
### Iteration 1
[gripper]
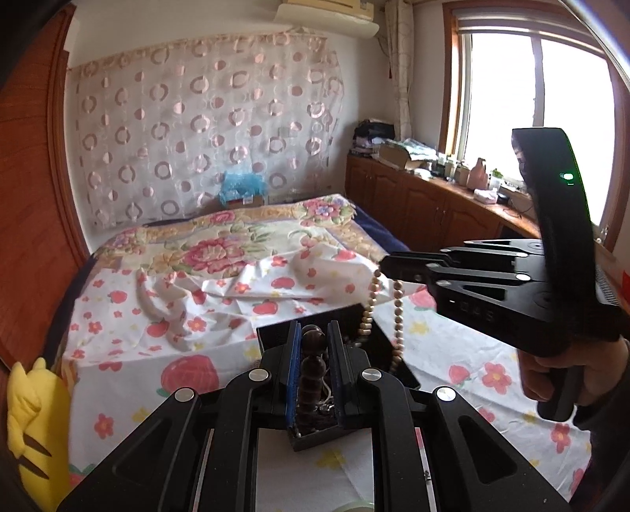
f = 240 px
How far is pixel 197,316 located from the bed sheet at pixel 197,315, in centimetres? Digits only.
0.5
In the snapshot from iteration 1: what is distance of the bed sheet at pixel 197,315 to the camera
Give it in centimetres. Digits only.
62.7

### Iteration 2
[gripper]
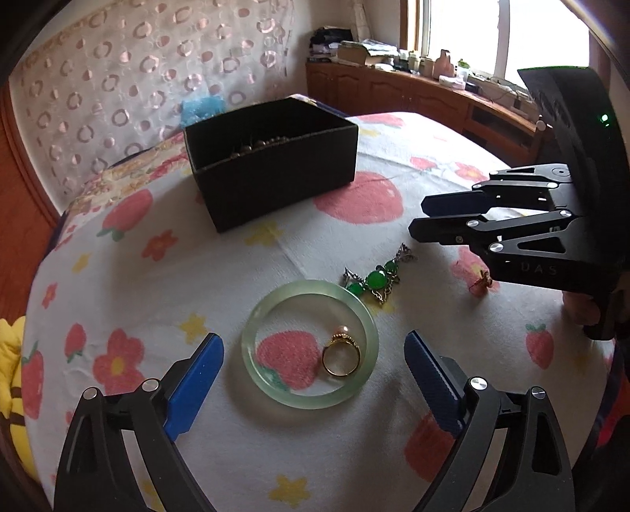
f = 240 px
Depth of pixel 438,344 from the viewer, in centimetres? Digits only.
12.0
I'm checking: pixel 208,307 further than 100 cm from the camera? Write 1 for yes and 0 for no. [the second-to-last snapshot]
0
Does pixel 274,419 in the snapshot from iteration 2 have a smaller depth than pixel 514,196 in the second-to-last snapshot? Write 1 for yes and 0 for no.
1
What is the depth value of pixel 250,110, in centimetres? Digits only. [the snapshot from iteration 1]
154.7
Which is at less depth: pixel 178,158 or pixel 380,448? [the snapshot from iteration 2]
pixel 380,448
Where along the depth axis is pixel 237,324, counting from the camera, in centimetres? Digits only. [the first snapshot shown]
59.6
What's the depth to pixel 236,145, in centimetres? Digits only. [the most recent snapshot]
23.5
